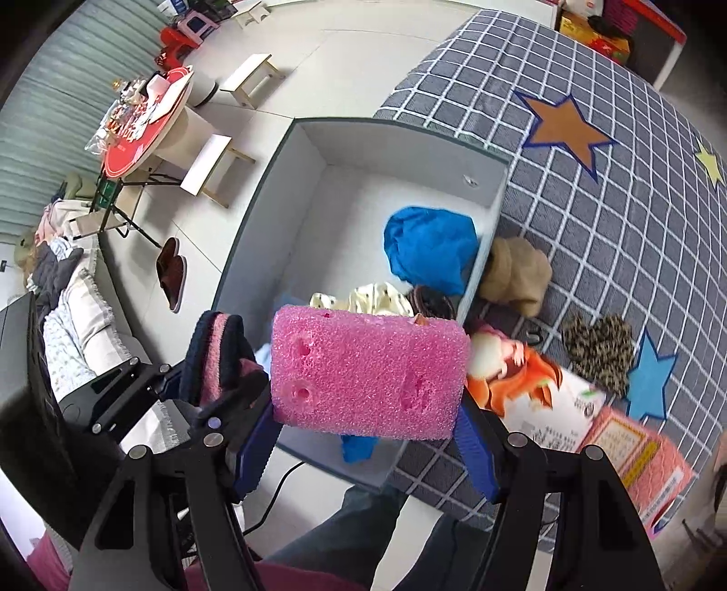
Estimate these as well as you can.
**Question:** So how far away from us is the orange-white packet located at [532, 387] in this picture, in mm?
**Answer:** 187 millimeters

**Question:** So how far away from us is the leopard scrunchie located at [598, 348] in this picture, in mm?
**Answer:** 200 millimeters

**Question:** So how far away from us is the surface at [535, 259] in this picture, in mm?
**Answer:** 220 millimeters

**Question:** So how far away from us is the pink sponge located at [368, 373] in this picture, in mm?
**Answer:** 92 millimeters

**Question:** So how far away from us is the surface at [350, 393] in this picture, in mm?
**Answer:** 93 millimeters

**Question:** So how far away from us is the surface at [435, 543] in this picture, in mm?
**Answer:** 316 millimeters

